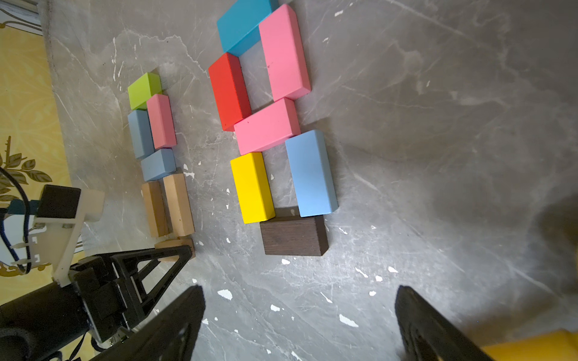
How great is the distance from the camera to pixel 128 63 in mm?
305

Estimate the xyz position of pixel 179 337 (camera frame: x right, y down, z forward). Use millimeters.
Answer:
(-47, 59, 82)

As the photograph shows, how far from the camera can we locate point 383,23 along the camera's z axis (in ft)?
0.438

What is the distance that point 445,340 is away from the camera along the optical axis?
6.5 centimetres

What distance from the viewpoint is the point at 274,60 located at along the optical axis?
161mm

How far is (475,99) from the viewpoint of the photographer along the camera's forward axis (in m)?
0.115

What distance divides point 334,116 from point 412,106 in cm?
5.2

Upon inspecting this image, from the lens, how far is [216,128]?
0.740 feet

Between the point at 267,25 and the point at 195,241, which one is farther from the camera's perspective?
the point at 195,241

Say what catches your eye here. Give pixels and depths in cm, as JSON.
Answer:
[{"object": "dark brown block", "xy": [293, 236], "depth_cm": 17.2}]

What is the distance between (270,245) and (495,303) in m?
0.156

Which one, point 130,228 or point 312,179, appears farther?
point 130,228

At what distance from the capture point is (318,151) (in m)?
0.151

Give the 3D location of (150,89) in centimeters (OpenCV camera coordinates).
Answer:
(-18.5, -10.9, 25.9)

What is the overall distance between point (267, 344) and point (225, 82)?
0.839 ft

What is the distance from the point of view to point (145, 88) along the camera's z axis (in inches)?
10.37

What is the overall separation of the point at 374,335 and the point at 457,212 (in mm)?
108

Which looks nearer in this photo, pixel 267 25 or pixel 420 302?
pixel 420 302
